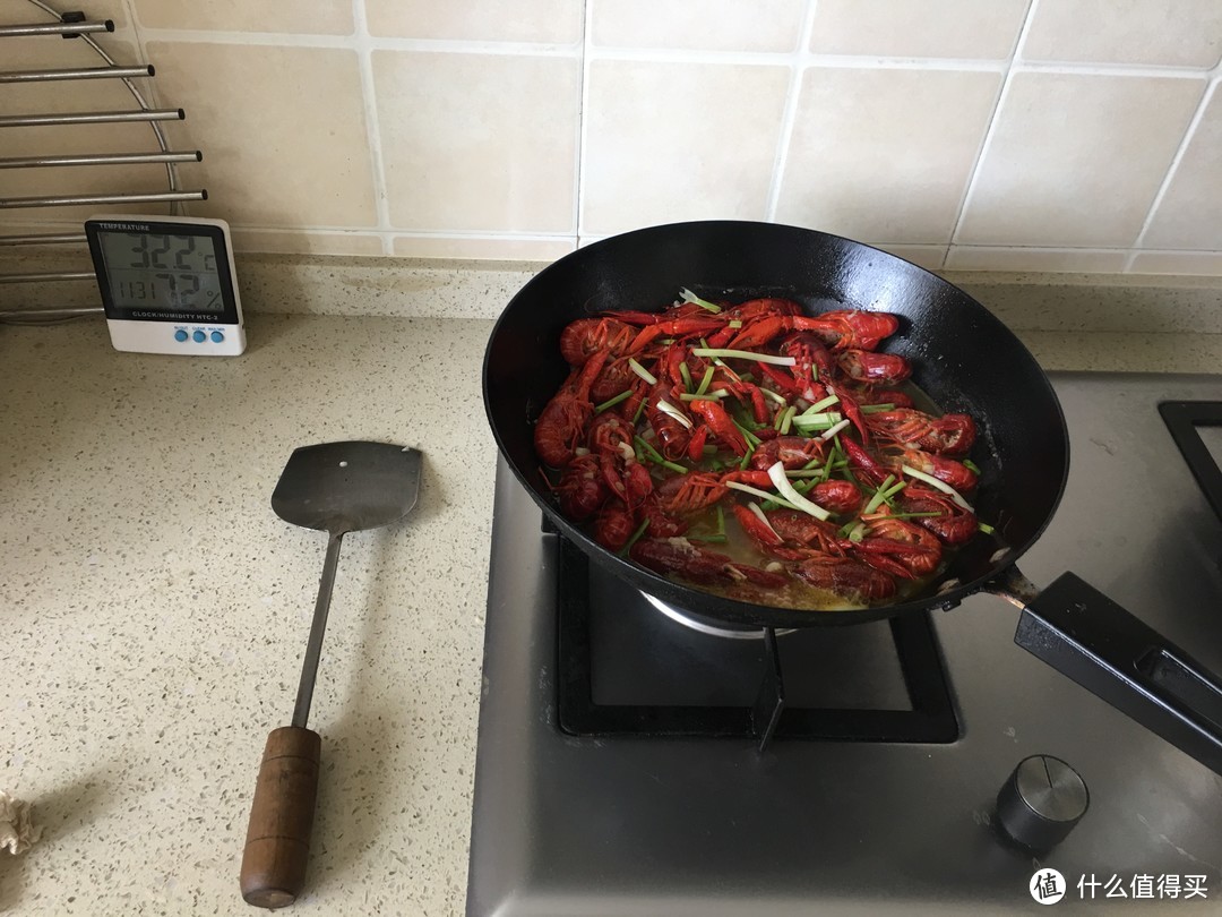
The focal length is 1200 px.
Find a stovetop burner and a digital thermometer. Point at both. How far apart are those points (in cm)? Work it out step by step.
Stovetop burner: at (739, 675), depth ≈ 66.8 cm
Digital thermometer: at (168, 285), depth ≈ 80.4 cm
Gap across the image ≈ 43.7 cm
Depth gap = 80.4 - 66.8 = 13.6 cm
Total distance = √(gap across the image² + depth gap²) = √(43.7² + 13.6²) = 45.8 cm
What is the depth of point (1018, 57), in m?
0.774
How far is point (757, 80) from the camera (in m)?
0.778
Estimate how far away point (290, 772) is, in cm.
59.9
